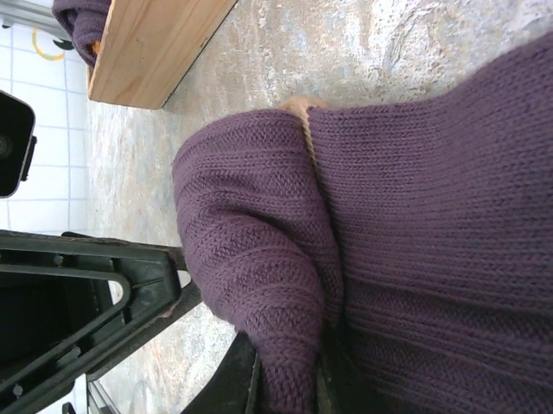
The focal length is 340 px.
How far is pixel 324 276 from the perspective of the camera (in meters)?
0.092

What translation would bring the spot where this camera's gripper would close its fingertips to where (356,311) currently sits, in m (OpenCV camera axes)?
(0.020, -0.005, 0.000)

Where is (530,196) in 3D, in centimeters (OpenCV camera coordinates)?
(4.6, -0.2, 6.2)

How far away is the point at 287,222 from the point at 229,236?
1.6 cm

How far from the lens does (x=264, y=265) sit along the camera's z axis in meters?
0.081

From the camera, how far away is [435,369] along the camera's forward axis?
7.8 centimetres

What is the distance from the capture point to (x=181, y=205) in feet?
0.324

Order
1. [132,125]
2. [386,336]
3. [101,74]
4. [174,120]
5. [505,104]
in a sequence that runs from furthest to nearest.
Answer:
[132,125]
[174,120]
[101,74]
[386,336]
[505,104]

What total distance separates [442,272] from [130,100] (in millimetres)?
235

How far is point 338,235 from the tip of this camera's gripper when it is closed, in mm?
31

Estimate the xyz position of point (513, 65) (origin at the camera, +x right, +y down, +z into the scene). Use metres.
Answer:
(0.043, -0.026, 0.062)

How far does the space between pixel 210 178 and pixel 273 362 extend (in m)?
0.051

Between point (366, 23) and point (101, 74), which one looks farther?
point (101, 74)

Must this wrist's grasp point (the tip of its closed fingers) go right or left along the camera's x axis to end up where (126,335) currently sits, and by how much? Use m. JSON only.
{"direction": "left", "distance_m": 0.046}

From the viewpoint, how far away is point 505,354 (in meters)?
0.066

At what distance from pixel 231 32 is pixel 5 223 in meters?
0.675

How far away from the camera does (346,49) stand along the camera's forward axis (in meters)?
0.106

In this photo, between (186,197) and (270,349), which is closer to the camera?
(270,349)

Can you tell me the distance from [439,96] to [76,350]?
0.373 feet

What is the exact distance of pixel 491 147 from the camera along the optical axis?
0.218 ft

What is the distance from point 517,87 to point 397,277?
4.9 cm

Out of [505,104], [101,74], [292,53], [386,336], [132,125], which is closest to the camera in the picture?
[505,104]

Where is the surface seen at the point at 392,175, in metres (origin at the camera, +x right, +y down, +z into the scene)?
(0.028, -0.008, 0.085)

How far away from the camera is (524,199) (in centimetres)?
6.3

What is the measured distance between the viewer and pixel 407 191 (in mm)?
83

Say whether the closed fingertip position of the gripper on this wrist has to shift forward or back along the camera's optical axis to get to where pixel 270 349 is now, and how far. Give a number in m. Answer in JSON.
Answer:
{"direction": "back", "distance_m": 0.023}
